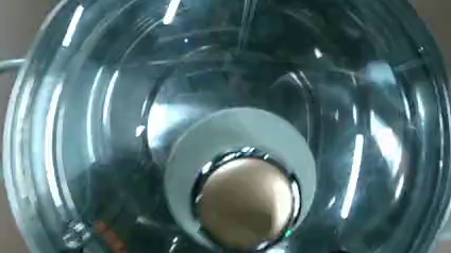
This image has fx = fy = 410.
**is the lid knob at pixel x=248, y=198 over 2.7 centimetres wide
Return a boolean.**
True

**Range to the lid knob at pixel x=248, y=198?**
0.161 metres.

